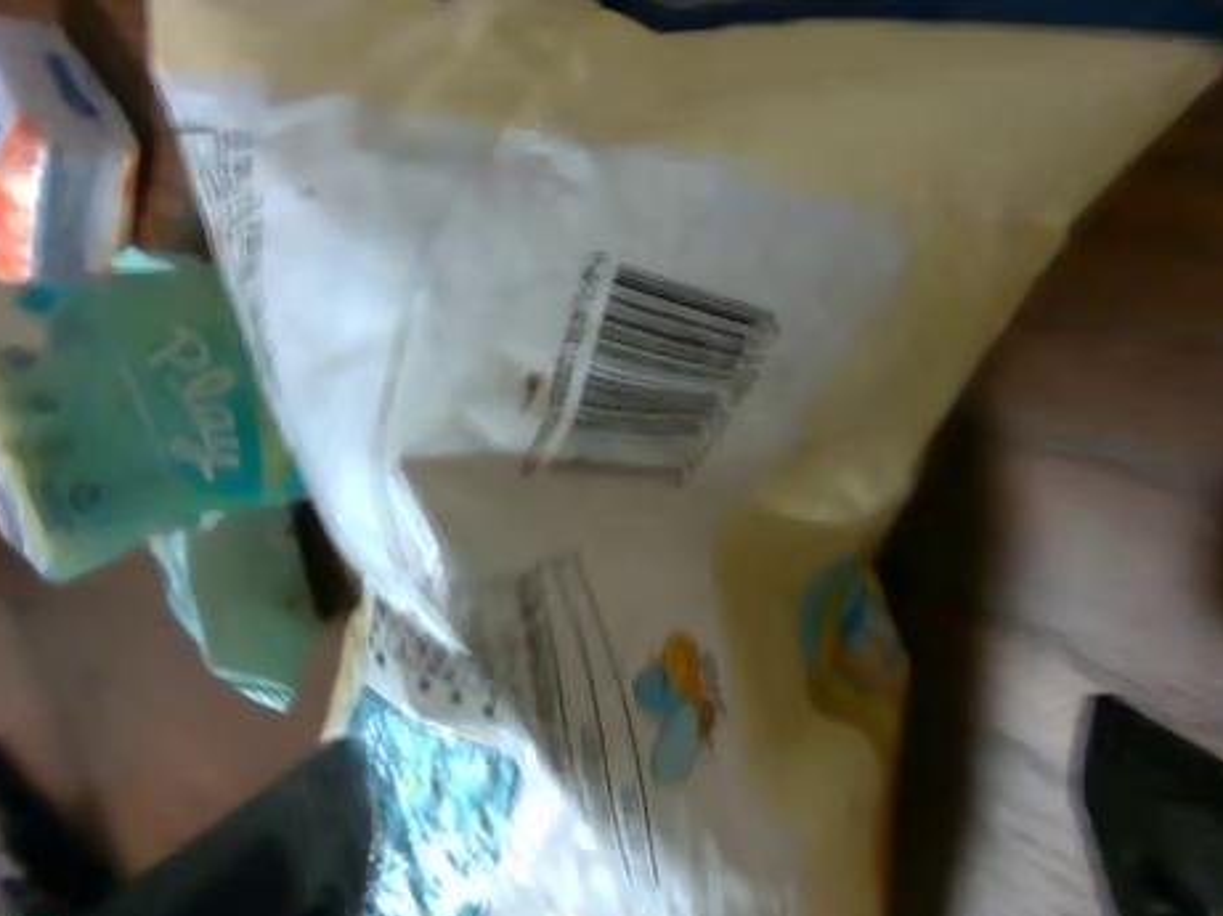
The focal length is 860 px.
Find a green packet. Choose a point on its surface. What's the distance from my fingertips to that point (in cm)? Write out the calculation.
Where the fingertips would meet: pixel (696, 790), depth ≈ 9.5 cm
Green packet: pixel (96, 367), depth ≈ 15.0 cm
Forward = object depth - fingertip depth = 15.0 - 9.5 = 5.5 cm
Right of the fingertips ≈ -10.5 cm
Down from the fingertips ≈ -5.3 cm
Total distance = √(forward² + right² + down²) = √(5.5² + (-10.5)² + (-5.3)²) = 13.0 cm
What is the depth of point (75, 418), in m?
0.146
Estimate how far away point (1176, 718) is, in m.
0.108
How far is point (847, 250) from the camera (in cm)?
8.7
